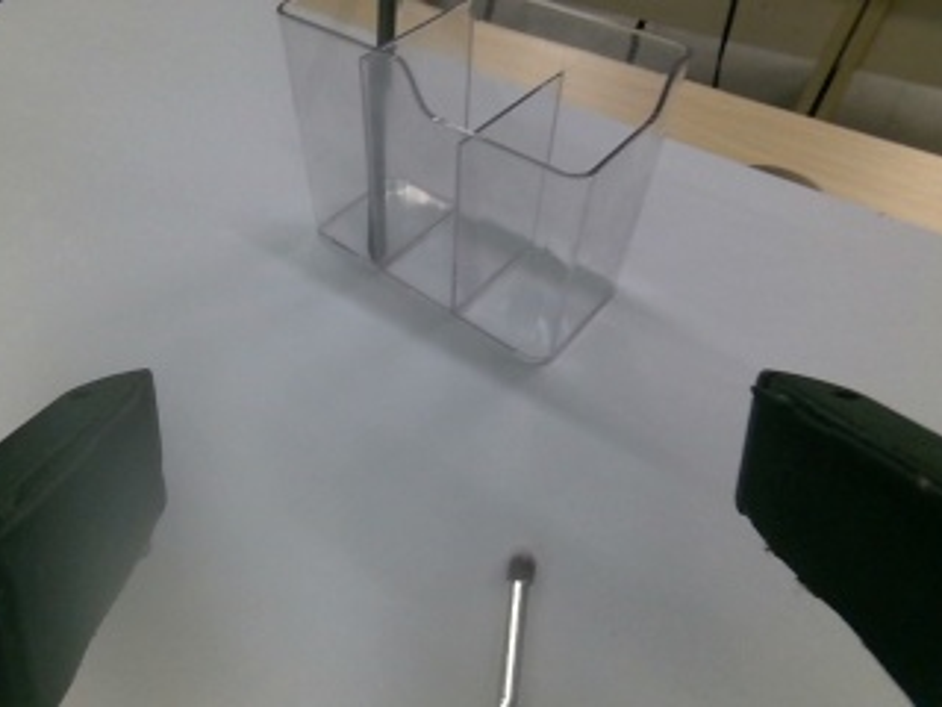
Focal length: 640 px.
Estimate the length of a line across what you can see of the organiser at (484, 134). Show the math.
Physical size ≈ 13.1 cm
Opposite edges: (296, 99), (637, 213)
Apparent size = √((637 − 296)² + (213 − 99)²) = 360 px
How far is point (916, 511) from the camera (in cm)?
6.6
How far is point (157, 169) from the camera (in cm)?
33.5
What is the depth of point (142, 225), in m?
0.31
